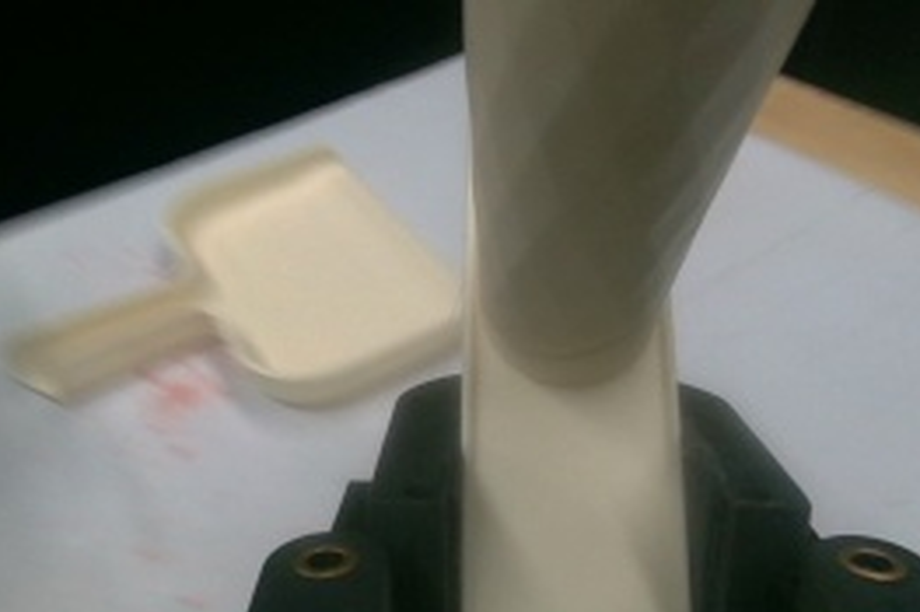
> Suppose the handle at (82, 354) is pushed on its right side, camera view. Does it slide toward the cream plastic dustpan?
no
> Measuring each object's horizontal distance from the right edge of the image, which is farther, the handle or the cream plastic dustpan?
the handle
